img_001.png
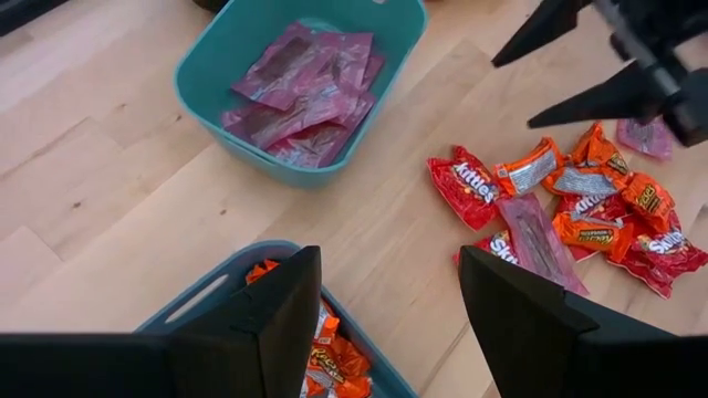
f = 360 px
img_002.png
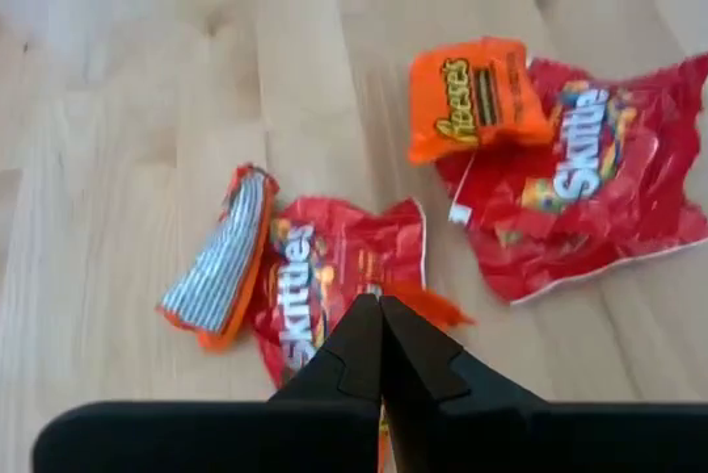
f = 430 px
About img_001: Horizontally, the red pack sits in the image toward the right.
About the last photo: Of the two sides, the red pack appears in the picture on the right.
